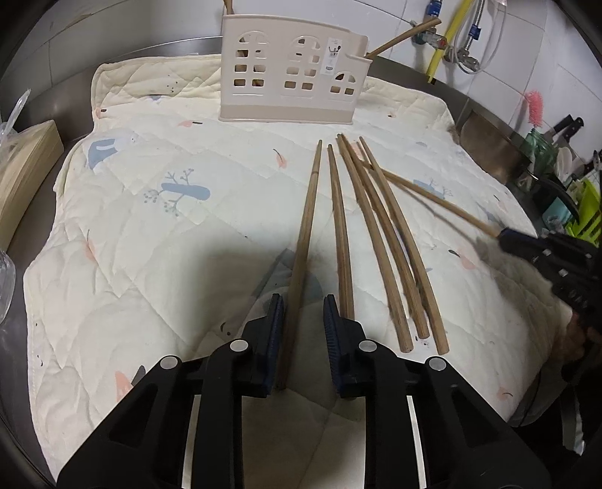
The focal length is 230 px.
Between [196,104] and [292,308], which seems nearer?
[292,308]

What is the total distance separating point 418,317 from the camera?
13.1 centimetres

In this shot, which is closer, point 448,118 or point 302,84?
point 302,84

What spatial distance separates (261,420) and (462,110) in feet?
2.514

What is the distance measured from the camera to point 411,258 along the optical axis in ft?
0.523

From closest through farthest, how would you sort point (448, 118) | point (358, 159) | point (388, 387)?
point (388, 387) < point (358, 159) < point (448, 118)

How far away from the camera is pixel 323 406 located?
0.095 m

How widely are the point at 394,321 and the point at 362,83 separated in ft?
0.966

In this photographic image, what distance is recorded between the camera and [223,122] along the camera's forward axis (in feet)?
0.812

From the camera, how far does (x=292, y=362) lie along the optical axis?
0.108 metres

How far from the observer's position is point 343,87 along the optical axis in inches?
9.96

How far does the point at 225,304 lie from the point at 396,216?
14.8 cm

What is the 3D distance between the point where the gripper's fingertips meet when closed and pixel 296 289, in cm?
0.9

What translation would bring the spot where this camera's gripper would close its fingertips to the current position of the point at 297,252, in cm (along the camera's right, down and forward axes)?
(-0.3, -2.8, 1.9)

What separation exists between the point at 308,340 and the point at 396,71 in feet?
1.643

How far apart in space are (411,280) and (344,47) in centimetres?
26.7

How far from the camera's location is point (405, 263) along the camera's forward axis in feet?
0.505

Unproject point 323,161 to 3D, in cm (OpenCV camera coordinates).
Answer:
(2.1, -8.4, 22.6)

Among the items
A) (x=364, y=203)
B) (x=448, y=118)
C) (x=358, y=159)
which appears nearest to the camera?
(x=364, y=203)

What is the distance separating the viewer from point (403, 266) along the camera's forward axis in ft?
0.501

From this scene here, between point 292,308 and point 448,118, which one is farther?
point 448,118

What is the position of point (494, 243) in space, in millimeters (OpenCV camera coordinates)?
(223, 1, 203)

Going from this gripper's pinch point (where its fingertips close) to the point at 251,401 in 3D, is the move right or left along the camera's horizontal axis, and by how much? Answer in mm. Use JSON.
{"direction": "left", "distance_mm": 25}

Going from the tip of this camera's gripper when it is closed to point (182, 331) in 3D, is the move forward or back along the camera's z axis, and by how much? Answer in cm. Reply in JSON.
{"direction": "back", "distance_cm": 2.5}

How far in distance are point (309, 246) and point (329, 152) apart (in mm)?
130

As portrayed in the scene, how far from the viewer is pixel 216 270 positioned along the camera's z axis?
0.132 meters

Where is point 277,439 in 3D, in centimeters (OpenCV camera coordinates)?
(-1.3, 9.4, 8.0)
